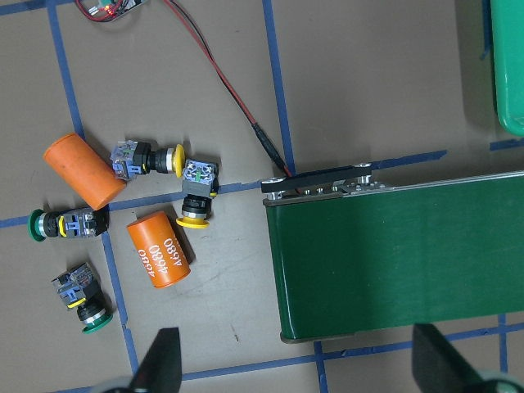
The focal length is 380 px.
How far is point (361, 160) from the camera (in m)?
0.453
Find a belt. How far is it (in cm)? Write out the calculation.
Location: (393, 255)
Opposite edges: (394, 188), (409, 324)
Apparent size = sqrt((409 - 394)**2 + (324 - 188)**2) = 137 px
Actual size ~ 15.0 cm
Distance from the camera = focal length * actual size / apparent size = 380 * 15.0 / 137 = 41.6 cm
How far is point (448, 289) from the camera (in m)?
0.405
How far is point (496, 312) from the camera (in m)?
0.410
